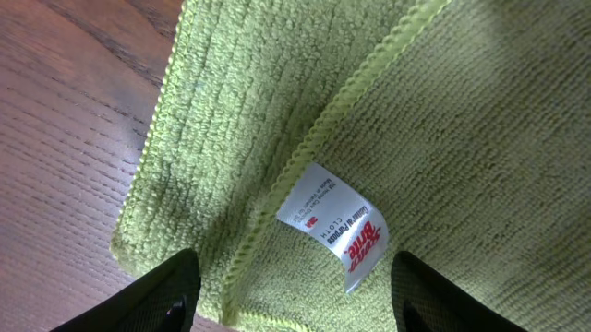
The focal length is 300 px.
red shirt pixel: Not in frame
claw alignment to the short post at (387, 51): Not in frame
white label (x, y): (337, 226)
